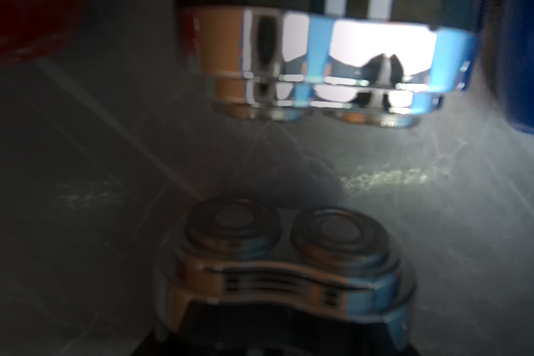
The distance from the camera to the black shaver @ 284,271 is 5.9cm.
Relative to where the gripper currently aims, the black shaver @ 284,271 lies 0.1cm to the right and 4.3cm up.
